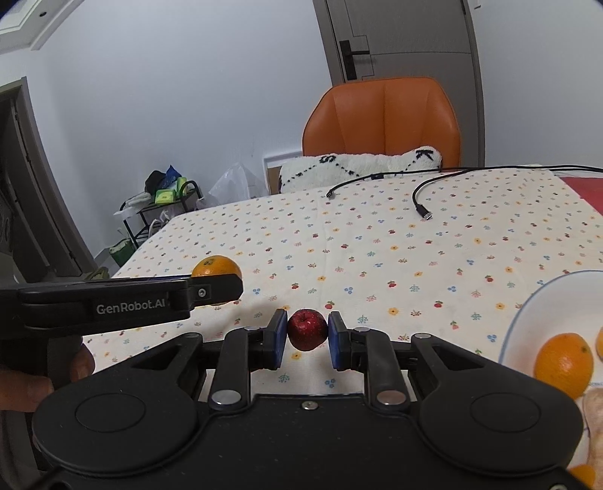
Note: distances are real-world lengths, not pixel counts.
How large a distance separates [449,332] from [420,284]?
5.6 cm

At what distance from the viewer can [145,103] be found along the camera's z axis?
4.864 ft

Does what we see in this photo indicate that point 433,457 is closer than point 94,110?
Yes

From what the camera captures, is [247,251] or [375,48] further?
[375,48]

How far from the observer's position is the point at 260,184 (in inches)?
64.42

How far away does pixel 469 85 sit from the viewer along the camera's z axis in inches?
48.85

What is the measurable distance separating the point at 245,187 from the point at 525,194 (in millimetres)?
1407

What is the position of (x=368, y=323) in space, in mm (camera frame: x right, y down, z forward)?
(44, 57, 206)

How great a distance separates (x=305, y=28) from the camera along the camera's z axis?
120.0 centimetres

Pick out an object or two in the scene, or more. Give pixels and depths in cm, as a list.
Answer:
- apple [307, 329]: 12.2 cm

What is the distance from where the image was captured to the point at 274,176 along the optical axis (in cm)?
162.7

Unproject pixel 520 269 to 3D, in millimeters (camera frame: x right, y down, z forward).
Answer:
(192, 19, 205)

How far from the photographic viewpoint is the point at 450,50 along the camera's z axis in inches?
45.14

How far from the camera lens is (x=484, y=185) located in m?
0.353

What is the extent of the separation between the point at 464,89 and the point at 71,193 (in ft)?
10.728

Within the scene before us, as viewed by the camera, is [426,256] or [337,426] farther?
[426,256]

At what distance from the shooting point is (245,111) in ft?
4.946

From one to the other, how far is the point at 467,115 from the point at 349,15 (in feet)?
2.909
